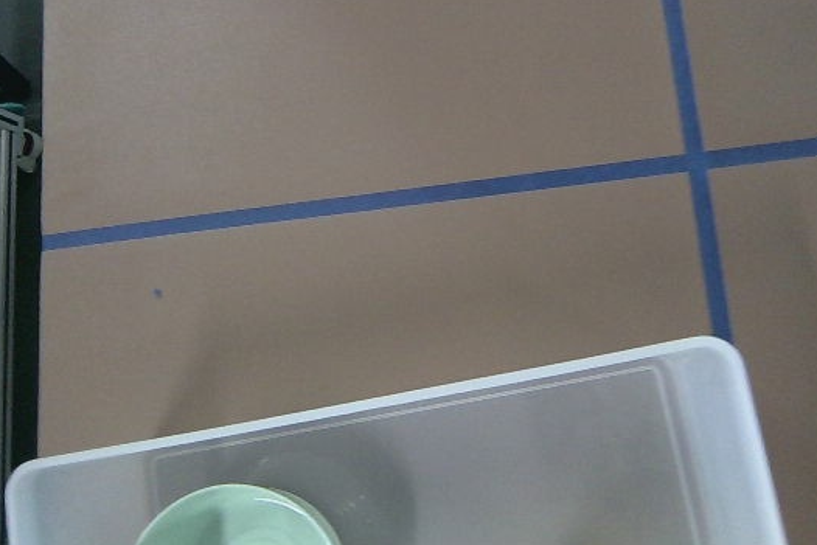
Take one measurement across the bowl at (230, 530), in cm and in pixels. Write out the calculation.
Real span ≈ 9.2 cm
Opposite edges: (151, 523), (328, 523)
Apparent span = 328 - 151 = 177 px
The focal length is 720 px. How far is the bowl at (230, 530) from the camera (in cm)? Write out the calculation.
Depth = focal length × real span / apparent span = 720 × 9.2 / 177 = 37.4 cm
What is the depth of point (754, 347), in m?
0.381
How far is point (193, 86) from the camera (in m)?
0.450
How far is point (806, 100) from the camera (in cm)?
39.9
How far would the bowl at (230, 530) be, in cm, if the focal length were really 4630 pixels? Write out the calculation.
Depth = focal length × real span / apparent span = 4630 × 9.2 / 177 = 240.7 cm
